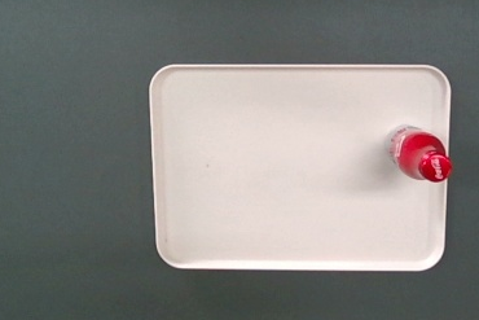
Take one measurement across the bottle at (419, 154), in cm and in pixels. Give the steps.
Physical size ≈ 4.9 cm
Opposite edges: (409, 176), (430, 133)
Apparent size = √((430 − 409)² + (176 − 133)²) = 48 px
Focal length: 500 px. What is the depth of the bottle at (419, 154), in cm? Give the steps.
Depth = focal length × physical size / apparent size = 500 × 4.9 / 48 = 51.0 cm
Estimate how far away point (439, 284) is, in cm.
67.1
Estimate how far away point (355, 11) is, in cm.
62.4
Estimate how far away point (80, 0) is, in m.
0.628
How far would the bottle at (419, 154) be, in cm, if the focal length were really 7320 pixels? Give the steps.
Depth = focal length × physical size / apparent size = 7320 × 4.9 / 48 = 747.2 cm
